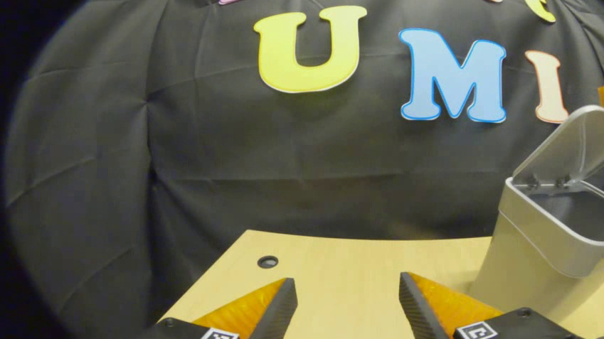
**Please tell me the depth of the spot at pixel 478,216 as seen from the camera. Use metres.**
Depth: 0.549 metres.

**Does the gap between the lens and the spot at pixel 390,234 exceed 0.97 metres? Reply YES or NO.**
NO

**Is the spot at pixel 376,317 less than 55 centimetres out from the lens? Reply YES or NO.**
YES

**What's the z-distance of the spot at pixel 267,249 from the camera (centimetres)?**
It's 60.2 centimetres away.

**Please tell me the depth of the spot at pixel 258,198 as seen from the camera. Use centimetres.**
Roughly 71.7 centimetres.

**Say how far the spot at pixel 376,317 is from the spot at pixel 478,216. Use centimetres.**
About 50.6 centimetres, straight-line.

